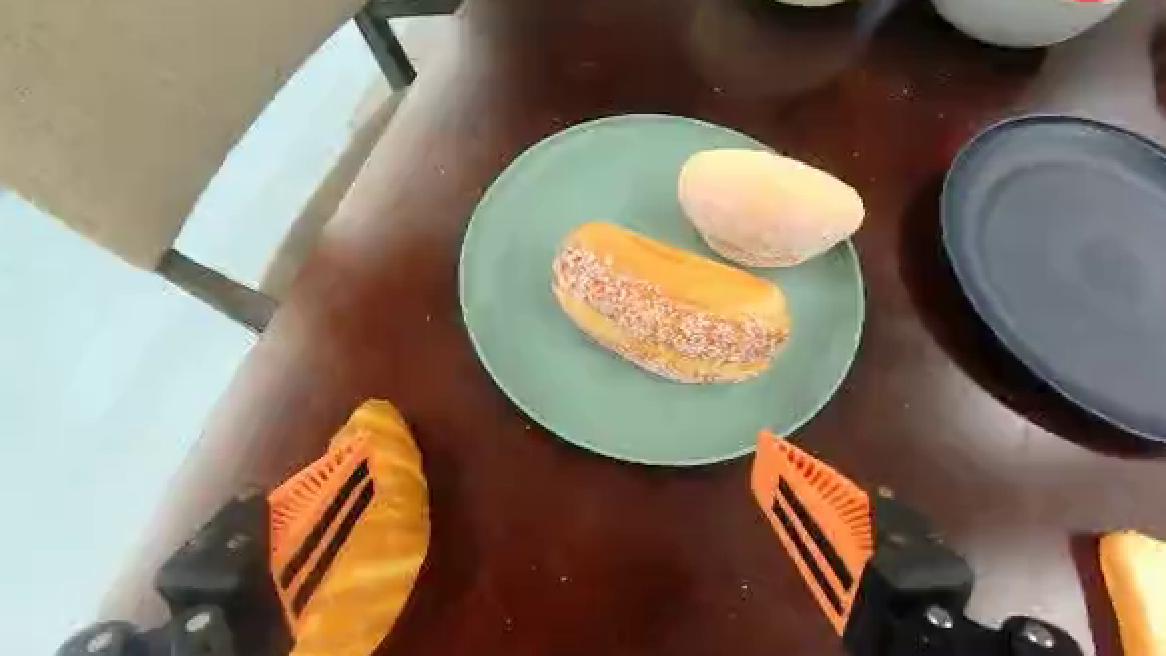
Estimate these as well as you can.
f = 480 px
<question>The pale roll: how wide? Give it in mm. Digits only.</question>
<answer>68</answer>
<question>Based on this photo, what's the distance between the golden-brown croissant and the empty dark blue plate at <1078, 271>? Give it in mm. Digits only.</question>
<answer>473</answer>
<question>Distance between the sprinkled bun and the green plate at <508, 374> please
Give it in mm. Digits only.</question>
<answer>102</answer>
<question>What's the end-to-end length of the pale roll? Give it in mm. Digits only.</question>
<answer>109</answer>
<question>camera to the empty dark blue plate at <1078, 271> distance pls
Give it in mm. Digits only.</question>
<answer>319</answer>
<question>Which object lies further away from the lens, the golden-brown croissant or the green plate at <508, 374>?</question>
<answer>green plate</answer>
